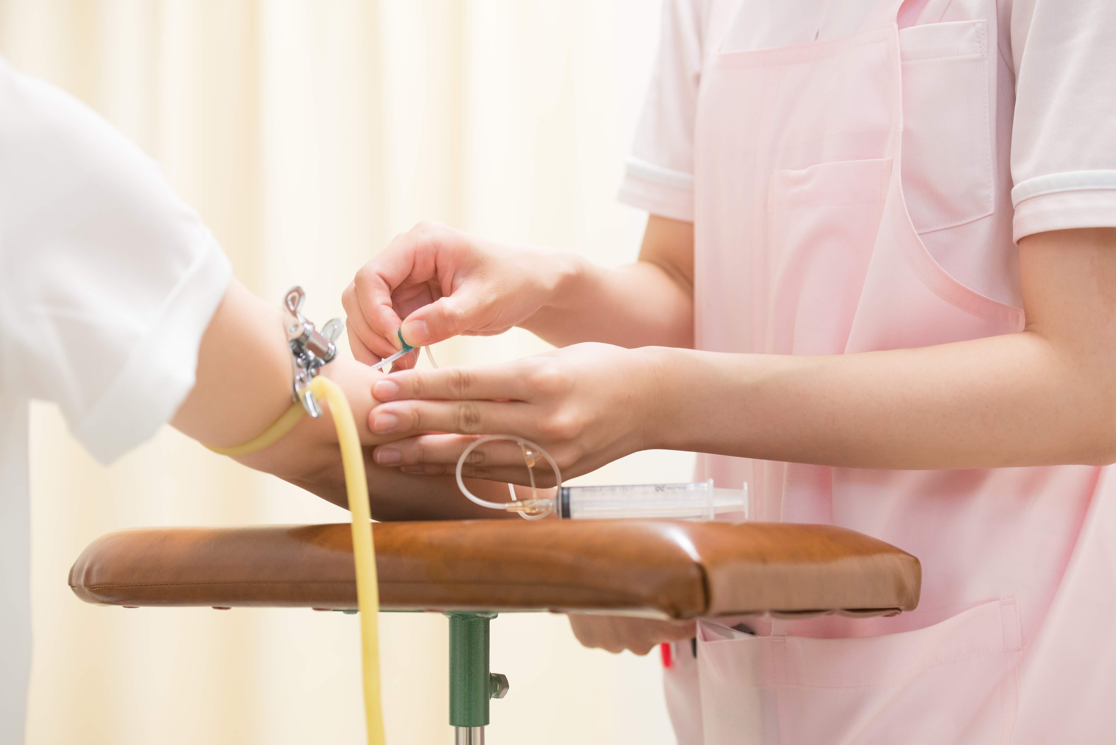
The brown leather armrest has a depth from the camera of 57.3 cm.
The camera's distance to the metal clamp lever comes out to 71.7 cm.
The actual distance between the brown leather armrest near (511, 567) and the metal clamp lever near (307, 347) is close to 22.3 cm.
Of pixel (814, 188) and pixel (601, 398), the more distant from the viewpoint is pixel (814, 188).
The range from the camera to pixel (1082, 210) is 74.0 cm.
Seen from the camera, pixel (827, 117) lies at a depth of 91.8 cm.
The straight-line distance between pixel (814, 188) and pixel (1082, 210) is 21.6 cm.
